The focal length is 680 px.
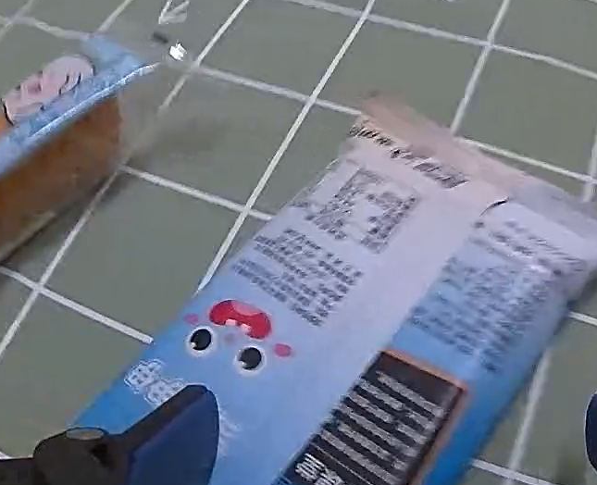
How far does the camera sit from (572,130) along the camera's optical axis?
219 mm

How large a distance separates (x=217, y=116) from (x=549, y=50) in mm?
125

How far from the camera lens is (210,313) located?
0.583 feet

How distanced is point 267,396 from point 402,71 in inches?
5.19

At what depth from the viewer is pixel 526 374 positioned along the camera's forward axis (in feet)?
0.546

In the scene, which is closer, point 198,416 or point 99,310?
point 198,416

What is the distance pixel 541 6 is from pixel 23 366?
23.0cm

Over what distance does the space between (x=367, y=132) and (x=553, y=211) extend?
2.38 inches

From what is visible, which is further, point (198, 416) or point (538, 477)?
point (538, 477)

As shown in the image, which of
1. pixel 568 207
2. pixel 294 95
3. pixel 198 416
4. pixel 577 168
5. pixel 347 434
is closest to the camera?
pixel 198 416

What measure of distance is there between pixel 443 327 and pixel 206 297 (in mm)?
62

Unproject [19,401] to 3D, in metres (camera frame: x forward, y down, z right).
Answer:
(0.182, 0.045, -0.080)

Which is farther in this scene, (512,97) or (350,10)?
(350,10)

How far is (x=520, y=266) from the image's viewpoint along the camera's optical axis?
17.3cm

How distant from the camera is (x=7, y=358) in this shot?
189 millimetres

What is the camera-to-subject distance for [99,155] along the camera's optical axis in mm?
213

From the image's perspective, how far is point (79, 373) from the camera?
0.186 m

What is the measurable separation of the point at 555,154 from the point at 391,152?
0.193ft

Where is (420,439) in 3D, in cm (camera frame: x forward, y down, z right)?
(15.1, 4.5, 2.7)

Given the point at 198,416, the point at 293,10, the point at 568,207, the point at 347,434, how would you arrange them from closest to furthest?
the point at 198,416 < the point at 347,434 < the point at 568,207 < the point at 293,10

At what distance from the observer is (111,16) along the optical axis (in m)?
0.269

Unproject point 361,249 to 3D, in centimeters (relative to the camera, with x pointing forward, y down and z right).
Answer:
(18.1, 0.2, 1.6)

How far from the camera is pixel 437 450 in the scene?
150 mm
